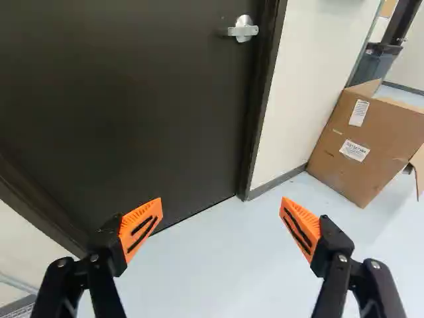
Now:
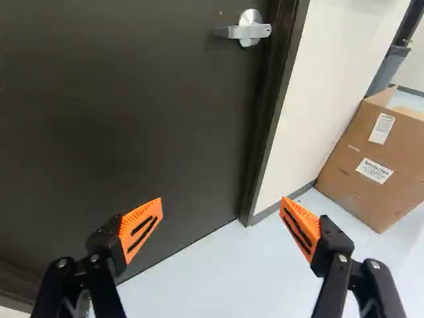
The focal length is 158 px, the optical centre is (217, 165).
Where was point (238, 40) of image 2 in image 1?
[235, 37]
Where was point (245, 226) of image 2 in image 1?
[242, 200]
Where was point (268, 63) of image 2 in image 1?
[258, 55]
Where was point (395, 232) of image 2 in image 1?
[376, 206]
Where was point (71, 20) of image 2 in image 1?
[123, 22]
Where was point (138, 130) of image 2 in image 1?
[160, 105]
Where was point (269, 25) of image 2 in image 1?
[257, 26]
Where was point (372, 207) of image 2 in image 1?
[354, 183]
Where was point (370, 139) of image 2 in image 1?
[349, 123]
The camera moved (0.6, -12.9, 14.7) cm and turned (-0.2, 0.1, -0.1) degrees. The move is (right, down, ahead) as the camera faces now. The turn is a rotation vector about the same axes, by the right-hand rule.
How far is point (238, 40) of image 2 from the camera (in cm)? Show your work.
Match in image 1: (235, 37)
Lens distortion: small
Corrected for the turn = (235, 37) rotated by (0.2, -0.1, 0.1) degrees = (235, 36)
Parallax in y = 36 - 40 = -4 px, too small to triangulate
Estimated depth ≈ 42.3 cm
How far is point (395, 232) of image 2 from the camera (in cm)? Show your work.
Match in image 1: (376, 206)
Lens distortion: too large to triangulate
Estimated depth ≈ 96.9 cm
